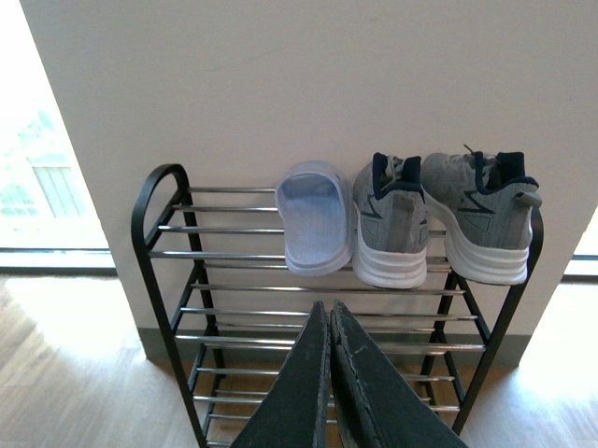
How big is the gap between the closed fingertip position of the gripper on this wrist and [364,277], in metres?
0.304

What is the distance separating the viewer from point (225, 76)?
0.531 m

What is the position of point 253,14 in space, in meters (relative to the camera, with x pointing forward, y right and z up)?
(0.487, -0.060, 0.282)

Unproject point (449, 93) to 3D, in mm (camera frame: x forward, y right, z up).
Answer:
(533, 217, 194)

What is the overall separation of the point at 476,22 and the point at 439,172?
0.661 ft

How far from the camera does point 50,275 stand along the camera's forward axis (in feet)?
4.128

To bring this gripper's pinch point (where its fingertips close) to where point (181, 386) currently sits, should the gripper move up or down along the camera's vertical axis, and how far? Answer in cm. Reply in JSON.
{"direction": "down", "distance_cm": 24.2}

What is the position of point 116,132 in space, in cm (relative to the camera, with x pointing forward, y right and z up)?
(58.5, -28.9, 15.3)

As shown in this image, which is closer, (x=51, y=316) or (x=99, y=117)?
(x=99, y=117)

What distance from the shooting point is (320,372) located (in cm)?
7.1

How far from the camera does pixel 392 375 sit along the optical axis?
7.1 cm

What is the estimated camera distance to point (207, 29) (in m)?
0.498

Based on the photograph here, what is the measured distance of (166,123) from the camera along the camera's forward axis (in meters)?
0.574

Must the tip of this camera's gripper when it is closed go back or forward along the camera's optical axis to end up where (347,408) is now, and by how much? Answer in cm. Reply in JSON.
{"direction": "back", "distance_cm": 2.1}

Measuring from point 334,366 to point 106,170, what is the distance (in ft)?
2.123

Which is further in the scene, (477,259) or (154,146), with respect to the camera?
(154,146)

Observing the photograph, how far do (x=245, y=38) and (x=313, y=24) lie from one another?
0.308 feet

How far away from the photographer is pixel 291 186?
1.681ft

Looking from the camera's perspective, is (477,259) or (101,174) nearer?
(477,259)

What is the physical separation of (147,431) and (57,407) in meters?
0.236

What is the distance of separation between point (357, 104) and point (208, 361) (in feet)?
2.145

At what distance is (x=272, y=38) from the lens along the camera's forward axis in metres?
0.502

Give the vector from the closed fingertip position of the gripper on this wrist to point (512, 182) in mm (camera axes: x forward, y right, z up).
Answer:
(247, 193, 66)

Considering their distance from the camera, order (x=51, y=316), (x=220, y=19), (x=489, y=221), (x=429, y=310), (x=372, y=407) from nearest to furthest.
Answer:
(x=372, y=407)
(x=489, y=221)
(x=220, y=19)
(x=429, y=310)
(x=51, y=316)

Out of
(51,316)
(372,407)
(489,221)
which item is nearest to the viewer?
(372,407)

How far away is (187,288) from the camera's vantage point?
0.633 metres

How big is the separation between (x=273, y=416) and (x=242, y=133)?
55.4 centimetres
